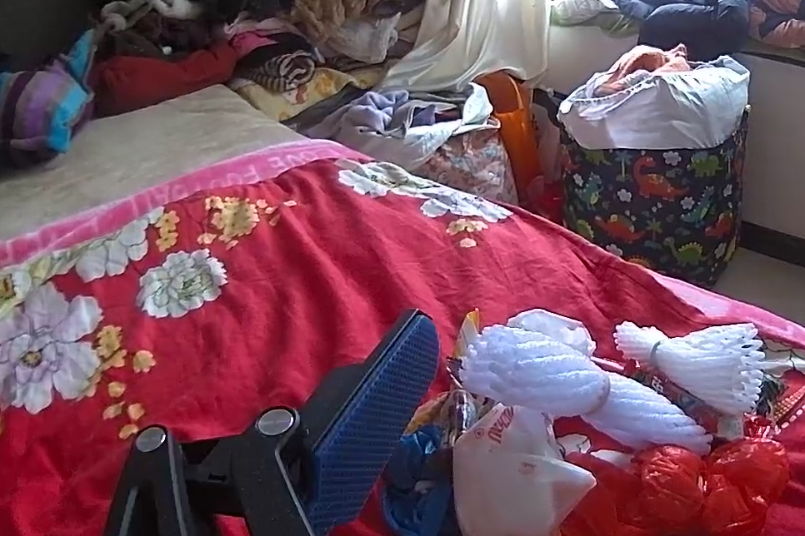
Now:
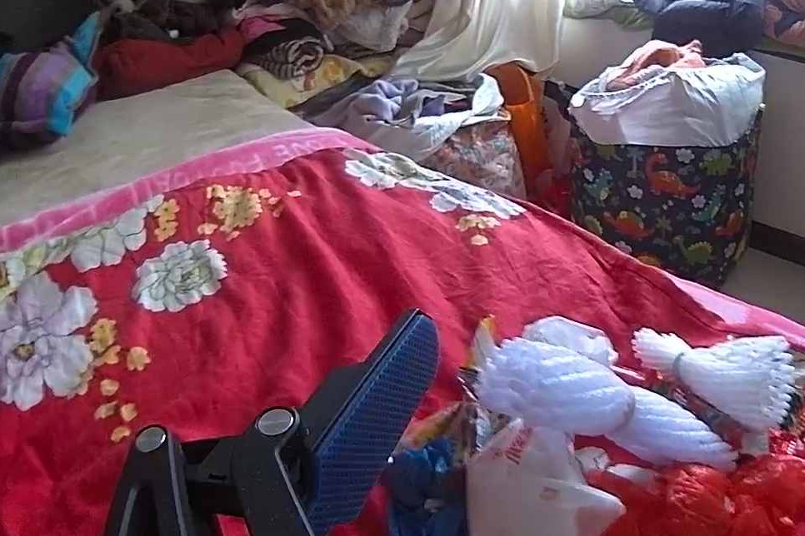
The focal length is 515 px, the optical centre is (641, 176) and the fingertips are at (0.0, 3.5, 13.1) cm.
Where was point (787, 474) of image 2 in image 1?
[759, 456]
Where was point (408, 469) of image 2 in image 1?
[401, 453]
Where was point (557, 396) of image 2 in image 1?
[533, 377]
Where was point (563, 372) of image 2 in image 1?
[538, 355]
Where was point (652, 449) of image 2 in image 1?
[628, 432]
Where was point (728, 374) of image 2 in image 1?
[701, 361]
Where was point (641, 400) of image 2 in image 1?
[616, 384]
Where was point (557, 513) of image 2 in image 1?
[535, 488]
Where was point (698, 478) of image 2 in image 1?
[672, 458]
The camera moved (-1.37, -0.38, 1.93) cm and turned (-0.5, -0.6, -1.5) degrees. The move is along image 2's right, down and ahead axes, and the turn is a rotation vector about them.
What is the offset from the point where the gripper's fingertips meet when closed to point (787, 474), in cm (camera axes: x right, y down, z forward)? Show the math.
In image 1: (759, 456)
Lens distortion: too large to triangulate
Depth ≈ 23.9 cm
Right of the camera ≈ 8.0 cm
Down from the camera ≈ 16.4 cm
From the fingertips = (right, down, depth) - fingertips = (8.0, 16.4, 23.9) - (0.0, 3.5, 13.1) = (8.0, 12.9, 10.8) cm
Between the fingers? no
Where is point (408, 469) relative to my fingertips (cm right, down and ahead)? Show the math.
In image 1: (401, 453)
Lens distortion: too large to triangulate
Depth ≈ 20.9 cm
Right of the camera ≈ -11.7 cm
Down from the camera ≈ 14.8 cm
From the fingertips = (right, down, depth) - fingertips = (-11.7, 14.8, 20.9) - (0.0, 3.5, 13.1) = (-11.7, 11.3, 7.8) cm
Between the fingers? no
